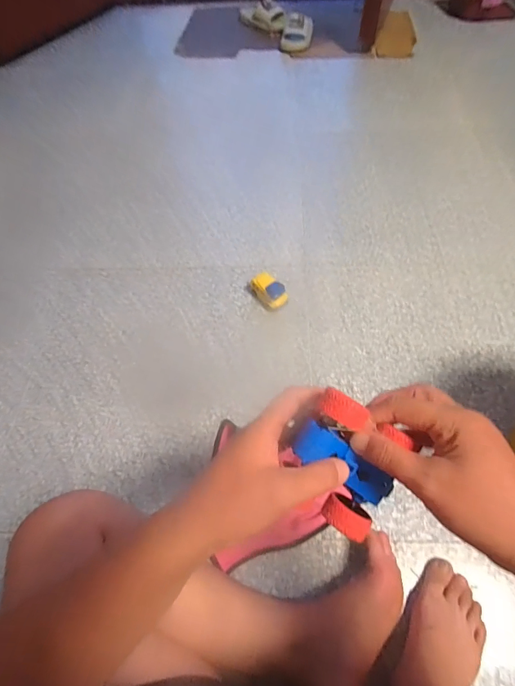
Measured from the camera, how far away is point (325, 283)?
895 mm

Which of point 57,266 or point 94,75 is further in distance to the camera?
point 94,75

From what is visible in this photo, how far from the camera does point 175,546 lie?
0.812 ft

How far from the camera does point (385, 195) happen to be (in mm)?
1067

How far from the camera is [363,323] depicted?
82.2cm

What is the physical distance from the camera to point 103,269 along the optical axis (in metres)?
0.946

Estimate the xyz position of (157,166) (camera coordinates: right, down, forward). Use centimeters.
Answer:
(-33.1, -58.9, 119.8)

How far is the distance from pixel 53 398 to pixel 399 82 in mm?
1660

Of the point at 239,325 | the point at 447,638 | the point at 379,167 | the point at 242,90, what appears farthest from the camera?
the point at 242,90

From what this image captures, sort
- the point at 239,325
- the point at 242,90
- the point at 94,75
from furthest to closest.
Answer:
the point at 94,75 → the point at 242,90 → the point at 239,325

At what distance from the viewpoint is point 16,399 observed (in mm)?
750

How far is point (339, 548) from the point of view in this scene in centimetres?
59.1

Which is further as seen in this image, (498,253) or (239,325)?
(498,253)

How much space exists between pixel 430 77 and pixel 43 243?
1.572 meters

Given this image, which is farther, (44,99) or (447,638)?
(44,99)

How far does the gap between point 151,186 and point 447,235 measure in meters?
0.884

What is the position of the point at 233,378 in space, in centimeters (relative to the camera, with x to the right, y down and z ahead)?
(-5.1, 7.6, 76.0)

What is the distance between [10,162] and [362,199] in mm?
1265

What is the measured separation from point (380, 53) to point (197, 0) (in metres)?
1.286

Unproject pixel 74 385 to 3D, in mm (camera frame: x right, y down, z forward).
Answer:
(-388, 90, 765)

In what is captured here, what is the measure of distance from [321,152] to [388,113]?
0.344 metres

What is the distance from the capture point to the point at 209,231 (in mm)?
1004

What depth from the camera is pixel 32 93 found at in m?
1.592
